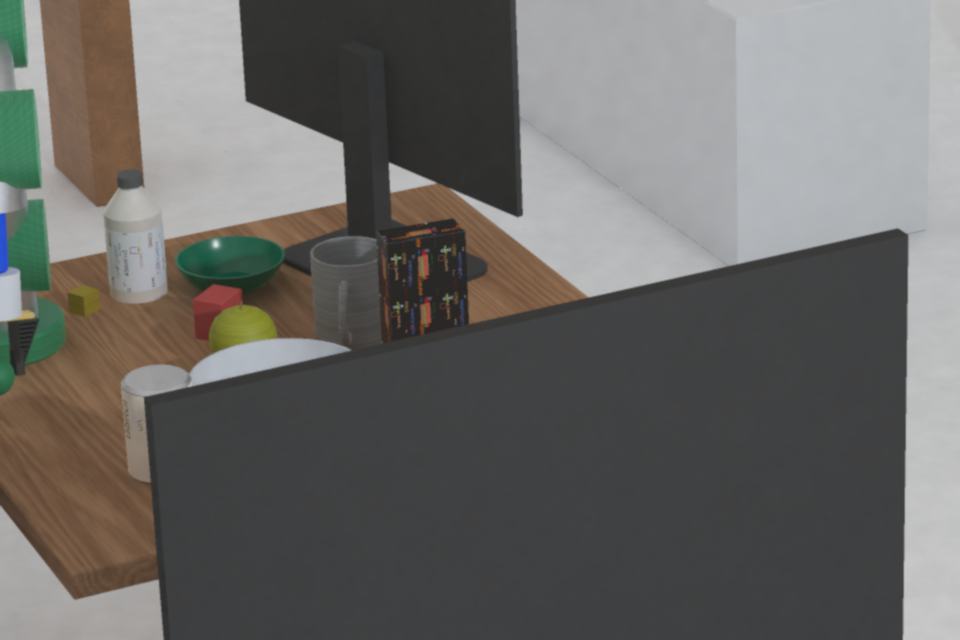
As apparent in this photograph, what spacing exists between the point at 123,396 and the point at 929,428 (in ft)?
5.956

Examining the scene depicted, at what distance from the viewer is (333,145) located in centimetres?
640.5

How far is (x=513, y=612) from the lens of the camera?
347.1cm

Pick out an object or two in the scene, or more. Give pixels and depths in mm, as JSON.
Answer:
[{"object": "monitor", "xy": [394, 97], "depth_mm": 4196}, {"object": "mug", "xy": [346, 292], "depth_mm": 4024}]

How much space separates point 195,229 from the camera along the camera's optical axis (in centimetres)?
607.1

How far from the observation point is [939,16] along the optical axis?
6.913 meters

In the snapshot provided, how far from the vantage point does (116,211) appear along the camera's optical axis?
4.209m

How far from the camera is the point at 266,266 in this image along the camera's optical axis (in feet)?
14.094

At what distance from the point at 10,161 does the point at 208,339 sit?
0.458 metres

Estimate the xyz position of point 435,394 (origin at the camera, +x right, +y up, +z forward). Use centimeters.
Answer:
(-4.1, -6.9, 334.3)

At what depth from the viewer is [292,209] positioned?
20.134 feet

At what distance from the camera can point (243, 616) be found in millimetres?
3340

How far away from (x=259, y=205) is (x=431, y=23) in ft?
6.862

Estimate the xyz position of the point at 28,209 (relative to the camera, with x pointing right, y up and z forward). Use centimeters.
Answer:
(-51.0, 12.5, 407.0)

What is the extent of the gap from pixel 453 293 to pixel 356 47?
1.393ft

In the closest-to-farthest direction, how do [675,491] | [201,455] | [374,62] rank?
[201,455], [675,491], [374,62]

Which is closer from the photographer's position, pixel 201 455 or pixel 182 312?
pixel 201 455

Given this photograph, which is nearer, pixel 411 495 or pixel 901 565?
pixel 411 495
